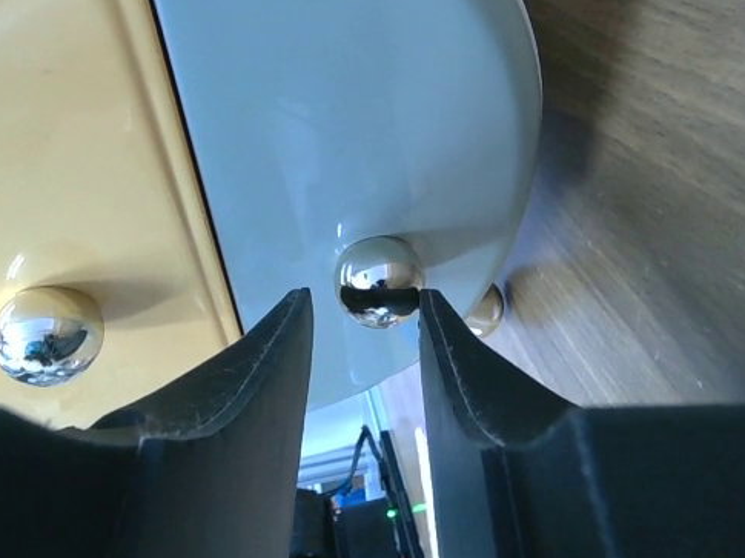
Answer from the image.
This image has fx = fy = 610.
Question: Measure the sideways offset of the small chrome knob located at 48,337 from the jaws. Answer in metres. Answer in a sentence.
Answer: The left/right gap between the gripper fingers and the small chrome knob located at 48,337 measures 0.071 metres to the left.

